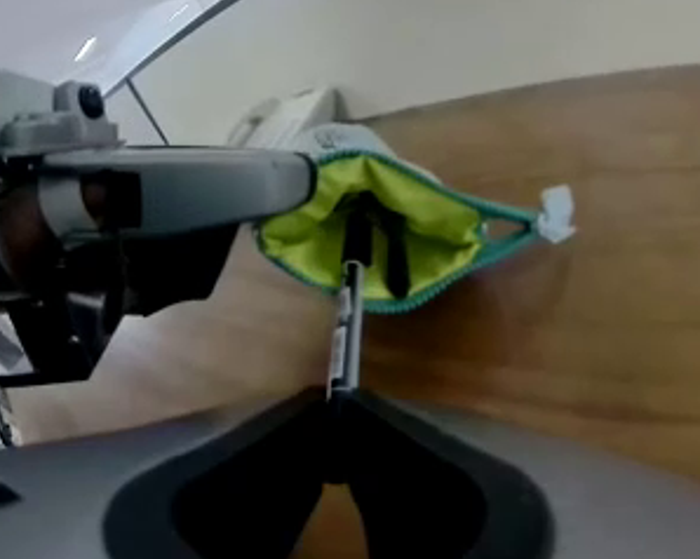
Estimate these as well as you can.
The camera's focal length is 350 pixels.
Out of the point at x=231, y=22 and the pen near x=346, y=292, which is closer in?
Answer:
pen near x=346, y=292
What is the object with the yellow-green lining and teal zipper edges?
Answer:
It is an open zippered pouch, like a pencil case.
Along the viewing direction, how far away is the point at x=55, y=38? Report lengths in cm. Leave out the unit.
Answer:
240.2
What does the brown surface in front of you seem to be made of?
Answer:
It seems to be made of wood, or something with a wood-like finish.
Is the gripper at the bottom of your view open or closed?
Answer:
It is closed at its tips, around a thin, pen-like object.
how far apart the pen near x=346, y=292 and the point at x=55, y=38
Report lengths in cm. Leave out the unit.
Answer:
440.8
